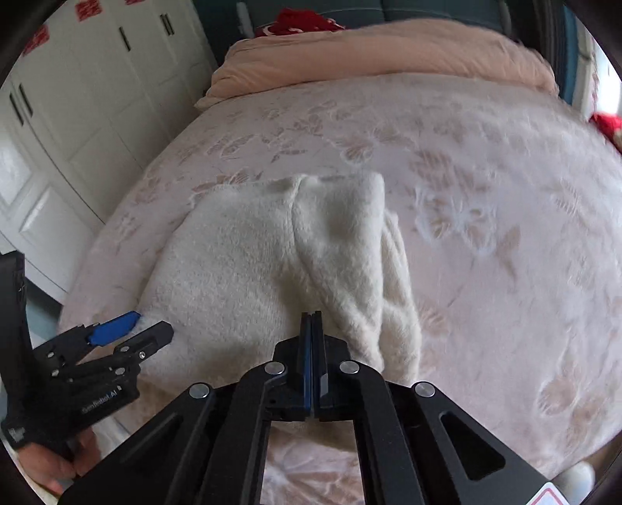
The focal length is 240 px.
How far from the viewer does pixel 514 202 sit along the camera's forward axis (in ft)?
0.916

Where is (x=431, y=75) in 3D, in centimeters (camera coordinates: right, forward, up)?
(48.9, 66.9, 75.9)

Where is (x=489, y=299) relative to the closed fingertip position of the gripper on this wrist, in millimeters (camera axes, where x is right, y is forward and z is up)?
(177, 62, -1)

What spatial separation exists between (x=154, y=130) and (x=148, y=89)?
0.985 feet

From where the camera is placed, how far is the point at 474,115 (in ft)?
1.553

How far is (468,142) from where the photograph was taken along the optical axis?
1.344 ft

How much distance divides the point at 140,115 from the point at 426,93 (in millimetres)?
1470

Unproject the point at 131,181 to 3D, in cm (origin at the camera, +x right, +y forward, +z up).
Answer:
(-100.9, 103.6, 45.7)

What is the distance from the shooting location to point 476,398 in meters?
0.142

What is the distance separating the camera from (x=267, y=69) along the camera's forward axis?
0.761 meters

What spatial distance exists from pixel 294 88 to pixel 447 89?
572 millimetres

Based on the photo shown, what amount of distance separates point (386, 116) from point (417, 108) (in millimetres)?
114

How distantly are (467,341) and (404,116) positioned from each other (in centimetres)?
56.1

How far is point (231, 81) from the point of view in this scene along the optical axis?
2.673ft

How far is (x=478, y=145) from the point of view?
1.312ft

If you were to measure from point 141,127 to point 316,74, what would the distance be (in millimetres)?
1054

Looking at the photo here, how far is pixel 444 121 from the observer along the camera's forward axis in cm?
47.1

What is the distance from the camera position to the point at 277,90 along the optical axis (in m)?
0.800

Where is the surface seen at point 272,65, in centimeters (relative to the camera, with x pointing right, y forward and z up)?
(-16.0, 75.1, 82.4)

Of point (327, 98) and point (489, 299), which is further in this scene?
point (327, 98)

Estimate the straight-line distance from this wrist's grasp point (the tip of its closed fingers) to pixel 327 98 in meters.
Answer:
0.762
